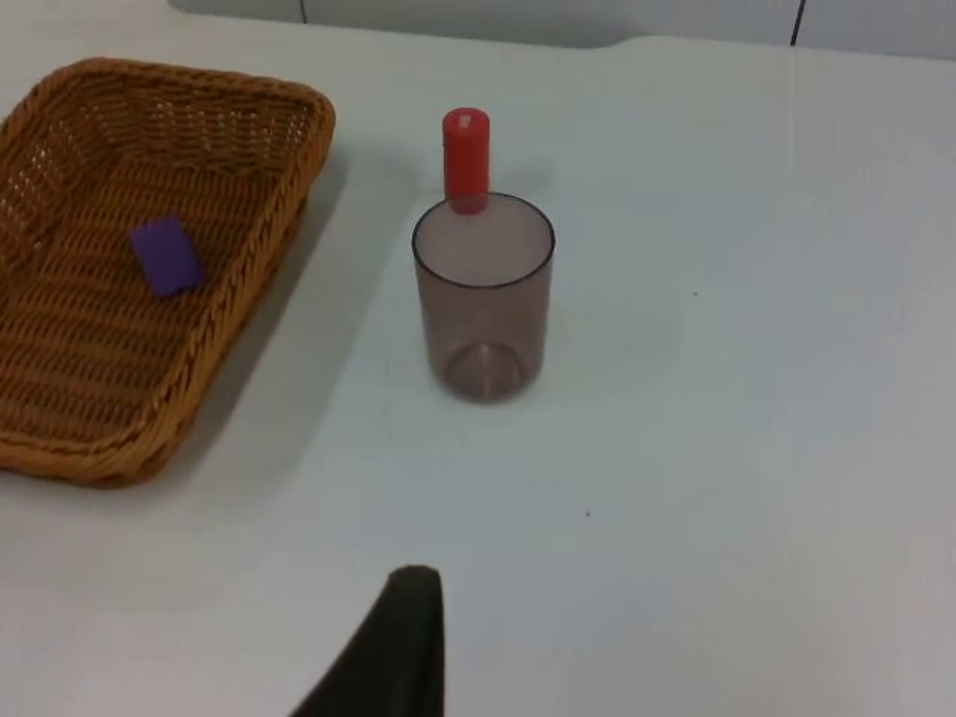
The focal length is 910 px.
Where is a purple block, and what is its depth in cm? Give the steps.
Position in the image: (163, 254)
Edges: (152, 221), (184, 292)
Size in the image = √((184 - 152)² + (292 - 221)²) = 78 px
Actual size ≈ 4.4 cm
Depth = focal length · actual size / size in the image = 910 · 4.4 / 78 = 51.3 cm
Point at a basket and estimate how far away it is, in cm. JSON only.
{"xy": [254, 284], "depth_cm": 48.4}
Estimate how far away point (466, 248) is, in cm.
46.1
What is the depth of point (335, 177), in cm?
62.4
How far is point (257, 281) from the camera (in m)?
0.493
